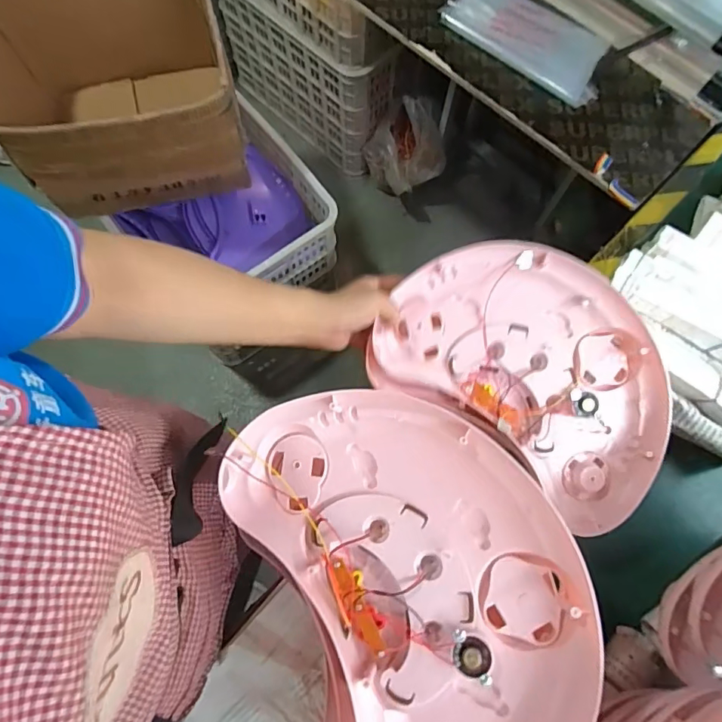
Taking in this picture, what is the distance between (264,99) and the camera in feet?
5.27

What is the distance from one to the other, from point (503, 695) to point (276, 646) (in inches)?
10.18

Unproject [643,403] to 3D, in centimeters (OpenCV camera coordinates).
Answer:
(30.8, 4.7, 53.1)

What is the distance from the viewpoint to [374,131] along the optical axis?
4.449 feet

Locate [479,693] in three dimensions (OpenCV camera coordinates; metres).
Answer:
(0.090, 0.252, 0.368)

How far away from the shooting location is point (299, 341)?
1.545 ft

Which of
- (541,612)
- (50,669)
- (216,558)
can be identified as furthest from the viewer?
(216,558)

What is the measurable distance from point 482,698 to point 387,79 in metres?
1.39

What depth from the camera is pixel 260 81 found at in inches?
60.96

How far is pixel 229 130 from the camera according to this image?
91.5 centimetres

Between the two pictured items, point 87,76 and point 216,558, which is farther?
point 87,76

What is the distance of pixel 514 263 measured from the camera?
52.8 cm

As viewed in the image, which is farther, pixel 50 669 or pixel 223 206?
pixel 223 206

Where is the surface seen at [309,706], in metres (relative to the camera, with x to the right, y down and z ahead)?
(-0.054, 0.360, 0.505)

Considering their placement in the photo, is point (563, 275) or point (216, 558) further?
point (563, 275)

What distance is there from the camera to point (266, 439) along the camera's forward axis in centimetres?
43.1

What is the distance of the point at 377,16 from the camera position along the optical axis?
2.722ft

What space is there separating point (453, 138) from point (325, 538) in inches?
57.27

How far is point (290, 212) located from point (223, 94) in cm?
35.3

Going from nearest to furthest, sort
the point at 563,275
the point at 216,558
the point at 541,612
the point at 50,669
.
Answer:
1. the point at 50,669
2. the point at 541,612
3. the point at 216,558
4. the point at 563,275

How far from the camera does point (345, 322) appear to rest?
47.4 centimetres

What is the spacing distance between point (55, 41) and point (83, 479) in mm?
1216

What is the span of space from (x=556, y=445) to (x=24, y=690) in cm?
51.1
